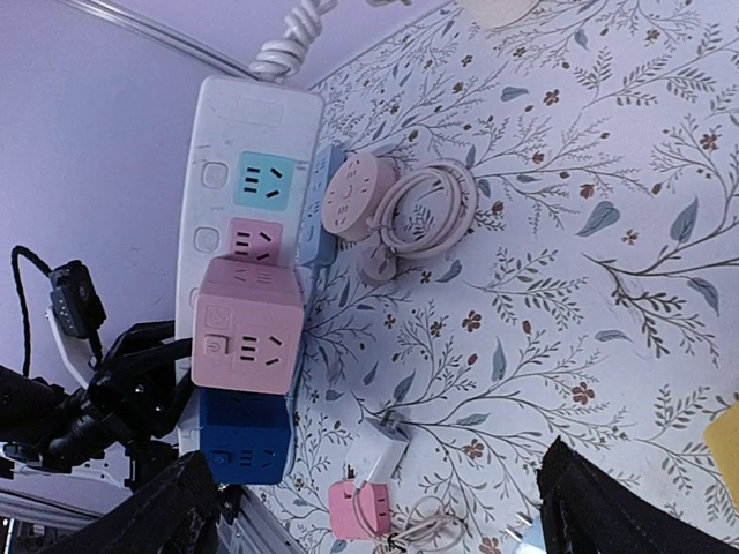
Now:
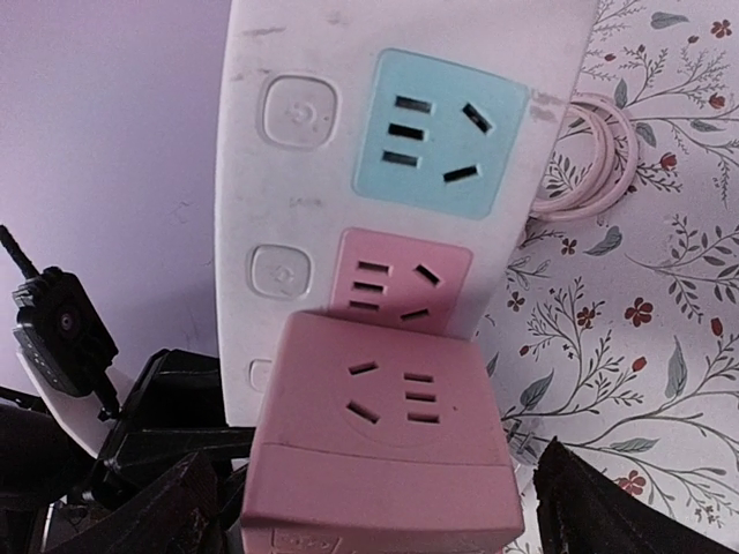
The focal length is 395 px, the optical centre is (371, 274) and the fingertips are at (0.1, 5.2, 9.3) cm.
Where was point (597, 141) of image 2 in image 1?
[446, 195]
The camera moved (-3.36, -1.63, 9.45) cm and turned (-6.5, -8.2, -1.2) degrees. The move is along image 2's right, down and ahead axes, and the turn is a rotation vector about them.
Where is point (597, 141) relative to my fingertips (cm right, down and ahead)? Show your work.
In image 1: (446, 195)
Lens distortion: too large to triangulate
Depth by eye: about 21.7 cm
Right of the camera: about 14.7 cm
Down from the camera: about -8.7 cm
Offset = (right, down, depth) - fingertips = (14.7, -8.7, 21.7) - (0.1, 5.2, 9.3) = (14.6, -13.9, 12.4) cm
Between the fingers? no
